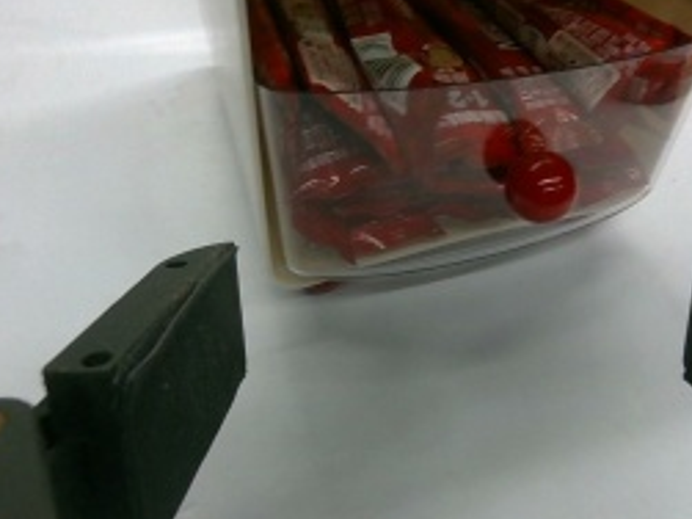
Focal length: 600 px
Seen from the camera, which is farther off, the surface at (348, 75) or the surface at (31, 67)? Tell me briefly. The surface at (31, 67) is further.
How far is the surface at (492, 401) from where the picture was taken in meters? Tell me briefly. Somewhere near 0.162 meters.
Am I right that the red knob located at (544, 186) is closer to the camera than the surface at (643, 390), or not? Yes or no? yes
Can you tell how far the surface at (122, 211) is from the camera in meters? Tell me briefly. I'd estimate 0.215 meters.
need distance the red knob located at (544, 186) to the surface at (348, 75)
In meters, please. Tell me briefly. ~0.052 meters
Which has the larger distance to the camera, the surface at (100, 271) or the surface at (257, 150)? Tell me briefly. My answer is the surface at (100, 271).
